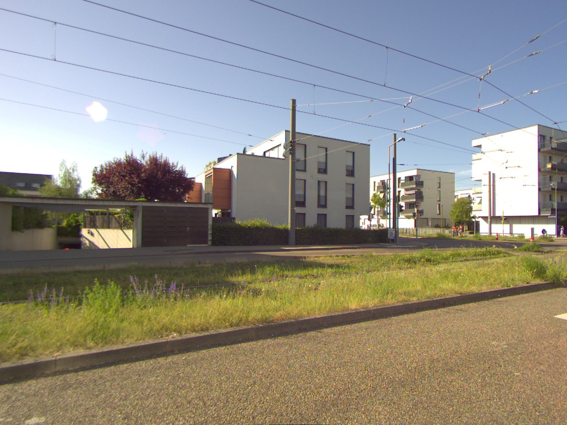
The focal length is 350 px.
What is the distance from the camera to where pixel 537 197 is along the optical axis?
51505 millimetres

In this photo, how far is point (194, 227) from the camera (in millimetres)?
21802

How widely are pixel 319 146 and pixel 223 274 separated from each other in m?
23.3

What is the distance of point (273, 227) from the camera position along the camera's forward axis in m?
24.3

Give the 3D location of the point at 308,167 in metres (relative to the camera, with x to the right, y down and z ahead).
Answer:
(2.23, -3.77, 30.35)

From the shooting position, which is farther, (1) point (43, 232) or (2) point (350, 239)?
(1) point (43, 232)

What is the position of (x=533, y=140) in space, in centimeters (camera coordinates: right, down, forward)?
(3801, -1057, 5151)

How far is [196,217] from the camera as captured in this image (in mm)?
21931

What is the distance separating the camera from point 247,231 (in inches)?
915

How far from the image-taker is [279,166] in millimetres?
28866

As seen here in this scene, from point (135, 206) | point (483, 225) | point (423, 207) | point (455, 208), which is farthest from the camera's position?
point (423, 207)

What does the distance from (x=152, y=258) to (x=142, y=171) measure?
14.9 m

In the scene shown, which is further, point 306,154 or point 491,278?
point 306,154

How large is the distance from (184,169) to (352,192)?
15.2m

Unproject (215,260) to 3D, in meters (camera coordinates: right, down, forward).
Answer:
(-2.53, 1.71, 13.11)

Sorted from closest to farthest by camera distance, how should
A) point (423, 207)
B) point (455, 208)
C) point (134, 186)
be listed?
point (134, 186), point (455, 208), point (423, 207)

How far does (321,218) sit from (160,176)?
45.5 feet

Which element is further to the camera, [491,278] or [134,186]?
[134,186]

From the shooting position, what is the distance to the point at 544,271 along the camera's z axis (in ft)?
27.2

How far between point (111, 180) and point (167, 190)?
5.80 meters

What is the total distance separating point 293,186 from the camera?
29552mm

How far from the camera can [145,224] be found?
67.7ft

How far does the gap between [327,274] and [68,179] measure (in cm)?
5427
